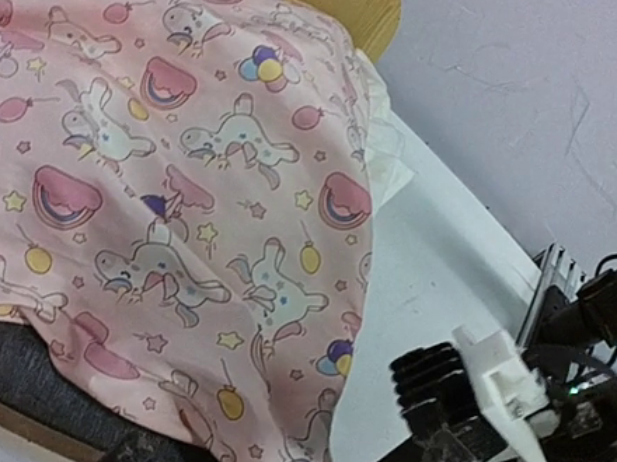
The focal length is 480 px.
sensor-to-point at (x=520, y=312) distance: 57cm
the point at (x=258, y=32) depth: 26cm
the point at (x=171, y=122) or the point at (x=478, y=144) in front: the point at (x=171, y=122)
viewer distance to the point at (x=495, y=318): 54cm
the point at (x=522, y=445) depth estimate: 15cm
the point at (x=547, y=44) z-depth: 58cm
